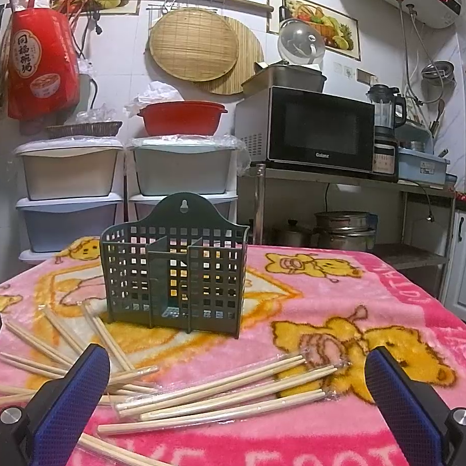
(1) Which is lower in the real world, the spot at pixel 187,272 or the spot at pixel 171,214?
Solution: spot at pixel 187,272
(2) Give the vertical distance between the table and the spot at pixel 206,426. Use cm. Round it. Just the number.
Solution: 0
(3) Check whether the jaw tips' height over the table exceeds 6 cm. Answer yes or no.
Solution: Yes
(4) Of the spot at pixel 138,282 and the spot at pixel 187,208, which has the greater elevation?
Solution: spot at pixel 187,208
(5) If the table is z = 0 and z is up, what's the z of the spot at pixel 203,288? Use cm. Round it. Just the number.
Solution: 6
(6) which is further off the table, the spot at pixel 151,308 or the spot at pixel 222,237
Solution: spot at pixel 222,237
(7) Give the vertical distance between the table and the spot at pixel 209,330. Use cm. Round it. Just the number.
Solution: 0
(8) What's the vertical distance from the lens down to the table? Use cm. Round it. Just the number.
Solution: 18
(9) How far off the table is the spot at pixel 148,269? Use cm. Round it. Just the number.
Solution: 8
